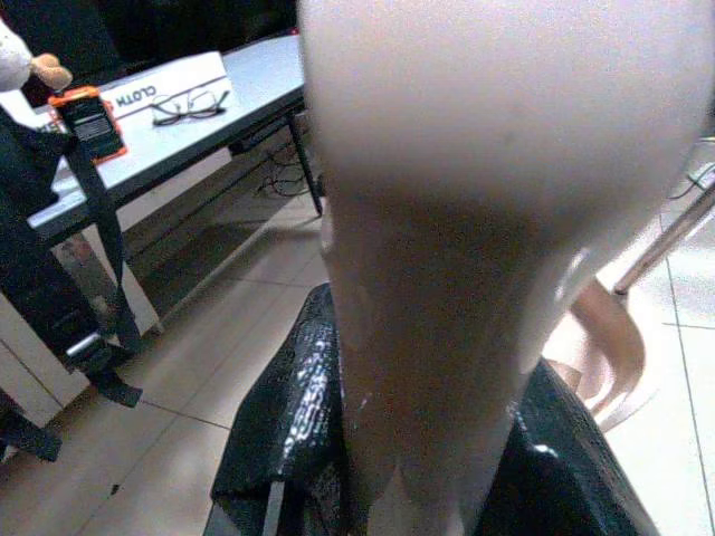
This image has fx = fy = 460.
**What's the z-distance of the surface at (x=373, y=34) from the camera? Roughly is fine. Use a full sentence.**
The surface at (x=373, y=34) is at a depth of 0.05 m.

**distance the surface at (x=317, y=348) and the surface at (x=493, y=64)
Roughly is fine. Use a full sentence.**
The vector from the surface at (x=317, y=348) to the surface at (x=493, y=64) has a length of 0.04 m.

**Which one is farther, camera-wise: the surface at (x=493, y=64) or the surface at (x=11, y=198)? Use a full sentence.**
From the camera's viewpoint, the farther of the surface at (x=493, y=64) and the surface at (x=11, y=198) is the surface at (x=11, y=198).

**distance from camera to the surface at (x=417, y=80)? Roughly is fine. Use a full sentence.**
In camera coordinates, the surface at (x=417, y=80) has a depth of 0.05 m.

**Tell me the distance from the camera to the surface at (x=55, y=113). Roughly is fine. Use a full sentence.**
The distance between the lens and the surface at (x=55, y=113) is 0.58 m.

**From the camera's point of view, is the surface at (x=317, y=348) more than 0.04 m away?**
yes

